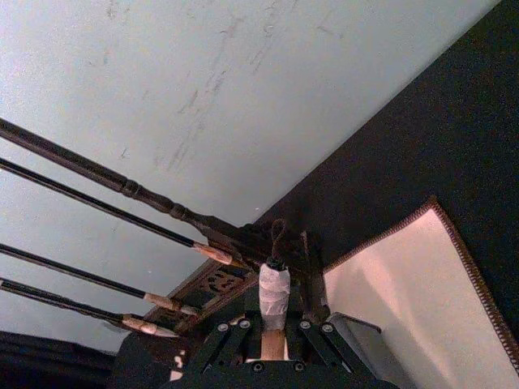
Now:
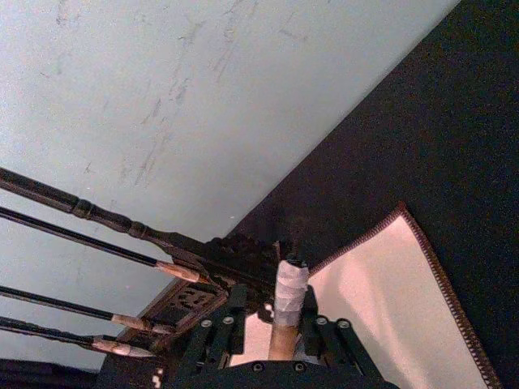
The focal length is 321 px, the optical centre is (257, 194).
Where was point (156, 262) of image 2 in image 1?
[193, 243]
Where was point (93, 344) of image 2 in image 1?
[123, 321]
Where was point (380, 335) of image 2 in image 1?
[407, 322]
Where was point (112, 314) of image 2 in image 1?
[144, 293]
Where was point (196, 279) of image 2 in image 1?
[229, 262]
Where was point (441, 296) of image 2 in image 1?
[471, 285]
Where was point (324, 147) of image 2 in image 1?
[353, 142]
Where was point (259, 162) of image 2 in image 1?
[288, 155]
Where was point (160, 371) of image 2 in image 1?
[182, 352]
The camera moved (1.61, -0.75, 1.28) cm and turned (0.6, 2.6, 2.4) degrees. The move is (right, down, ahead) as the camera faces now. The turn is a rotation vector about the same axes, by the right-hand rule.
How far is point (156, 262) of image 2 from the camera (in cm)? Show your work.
Same point in image 1: (193, 243)
Lens distortion: small
Without the rotation = (193, 243) rotated by (-0.6, -2.6, -2.4) degrees = (180, 250)
Disparity in x = 180 - 156 = 24 px
Pixels from centre = 180 - 257 = -77 px
Depth = (focal length * move right - pixels from centre * move ahead) / disparity = (321 * 1.61 - (-77) * 1.28) / 24 = (516.81 - (-98.56)) / 24 = 615.37 / 24 = 25.6 cm
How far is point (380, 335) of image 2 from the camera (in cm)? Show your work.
Same point in image 1: (407, 322)
Lens distortion: small
Without the rotation = (407, 322) rotated by (-0.6, -2.6, -2.4) degrees = (395, 317)
Disparity in y = 317 - 335 = -18 px
Pixels from centre = 317 - 194 = 123 px
Depth = (focal length * move down - pixels from centre * move ahead) / disparity = (321 * (-0.75) - 123 * 1.28) / (-18) = (-240.75 - 157.44) / (-18) = -398.19 / (-18) = 22.1 cm
